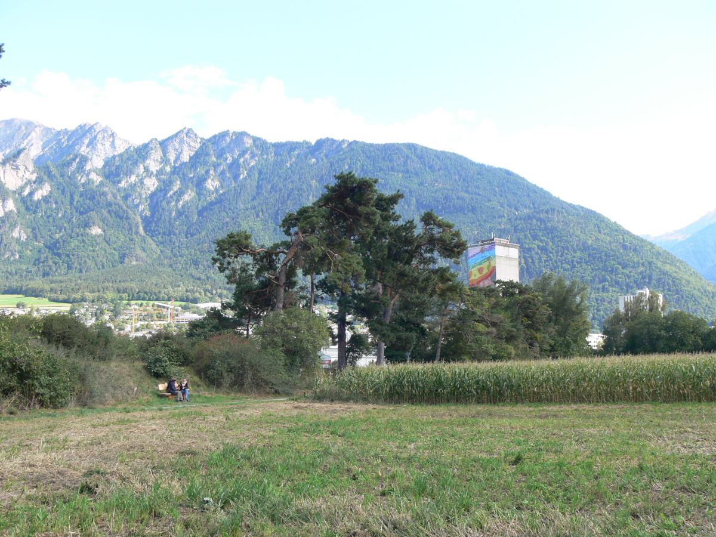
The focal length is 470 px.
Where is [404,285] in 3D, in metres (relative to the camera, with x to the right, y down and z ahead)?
(3.72, 1.37, 37.91)

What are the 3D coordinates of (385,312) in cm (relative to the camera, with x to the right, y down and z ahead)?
(228, 369, 3966)

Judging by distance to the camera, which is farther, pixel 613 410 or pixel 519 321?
pixel 519 321

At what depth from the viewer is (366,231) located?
36969 millimetres

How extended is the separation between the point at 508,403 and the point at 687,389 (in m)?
6.79

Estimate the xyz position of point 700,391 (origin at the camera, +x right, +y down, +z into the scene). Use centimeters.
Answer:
(1330, 477, 1833)

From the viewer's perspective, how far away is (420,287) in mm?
36938

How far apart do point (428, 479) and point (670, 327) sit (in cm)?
6648

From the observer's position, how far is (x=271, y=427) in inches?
444

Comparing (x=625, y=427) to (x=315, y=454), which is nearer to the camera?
(x=315, y=454)

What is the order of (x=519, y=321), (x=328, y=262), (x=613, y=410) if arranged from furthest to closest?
(x=519, y=321), (x=328, y=262), (x=613, y=410)

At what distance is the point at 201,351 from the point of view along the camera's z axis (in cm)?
2855

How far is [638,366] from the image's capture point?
19.0 metres

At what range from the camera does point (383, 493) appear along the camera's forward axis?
5461 mm

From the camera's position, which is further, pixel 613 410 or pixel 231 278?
pixel 231 278

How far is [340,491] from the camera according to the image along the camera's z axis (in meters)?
5.47

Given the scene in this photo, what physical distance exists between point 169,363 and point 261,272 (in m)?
12.2

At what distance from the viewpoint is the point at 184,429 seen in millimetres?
10750

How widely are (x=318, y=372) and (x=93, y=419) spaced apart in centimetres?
1854

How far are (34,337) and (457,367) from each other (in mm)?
17299

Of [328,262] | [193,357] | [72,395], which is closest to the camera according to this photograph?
[72,395]

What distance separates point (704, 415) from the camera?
12852 mm

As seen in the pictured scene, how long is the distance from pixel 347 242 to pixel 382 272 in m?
5.04
